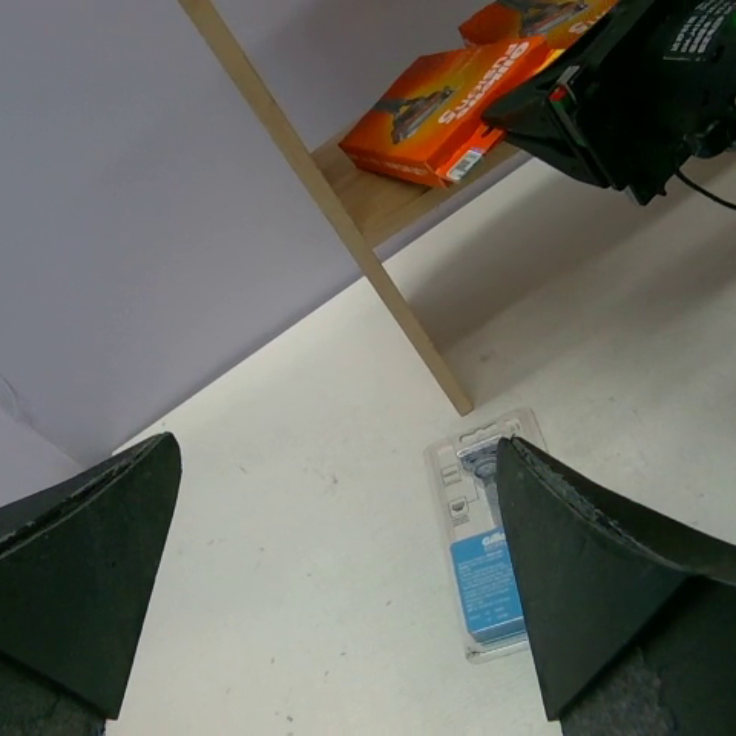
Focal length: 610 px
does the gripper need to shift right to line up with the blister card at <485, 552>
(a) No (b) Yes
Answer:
b
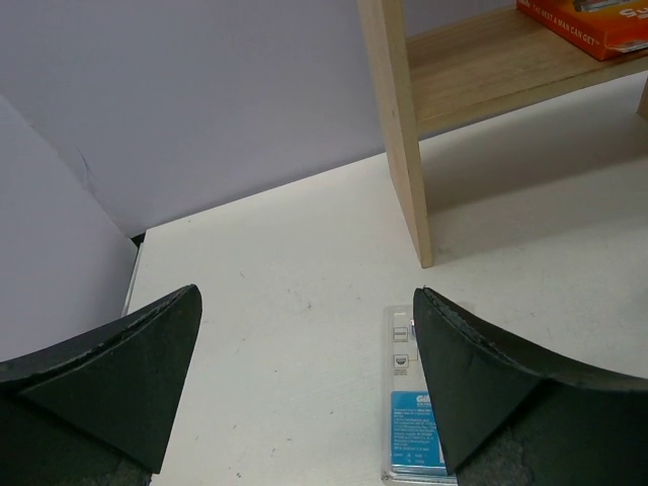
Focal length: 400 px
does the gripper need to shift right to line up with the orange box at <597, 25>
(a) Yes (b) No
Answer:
a
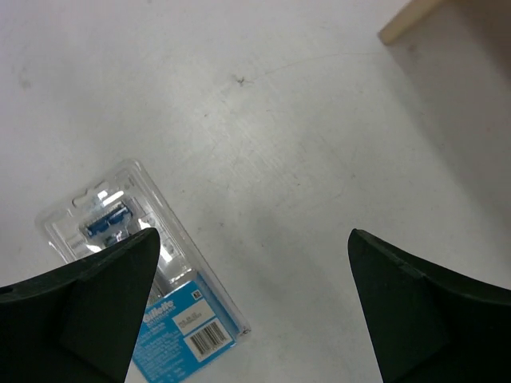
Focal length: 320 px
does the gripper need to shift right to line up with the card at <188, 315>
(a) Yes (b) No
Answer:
b
